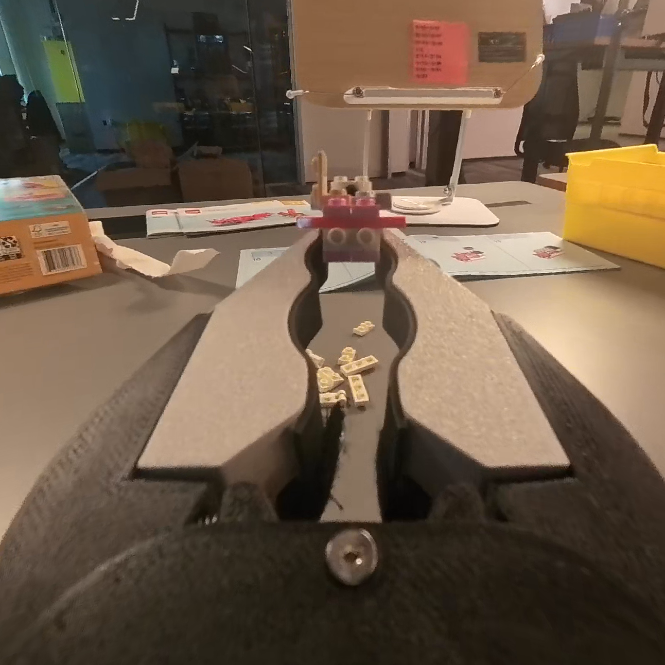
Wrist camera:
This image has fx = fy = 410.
| the brick model at 350,234 or the stand at 413,10 in front | The brick model |
| the booklets at 520,256 depth | 43.9 cm |
| the grey table at 23,395 observed depth | 26.3 cm |
